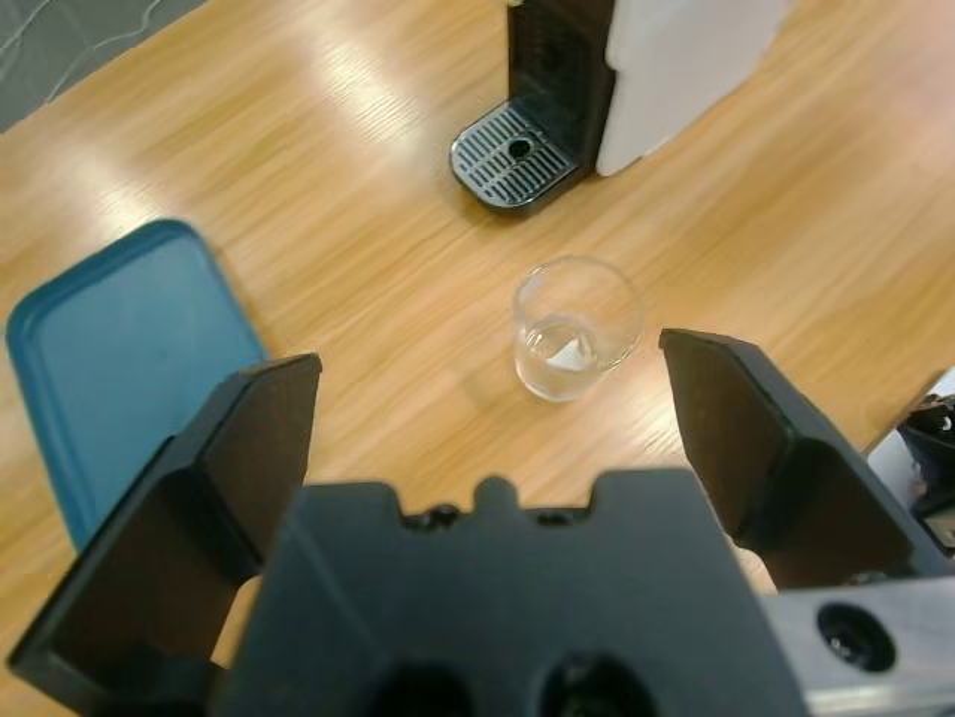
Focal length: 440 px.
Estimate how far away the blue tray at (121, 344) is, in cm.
31.6
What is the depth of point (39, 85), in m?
1.43
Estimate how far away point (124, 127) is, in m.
0.39
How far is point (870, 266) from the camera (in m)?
0.34
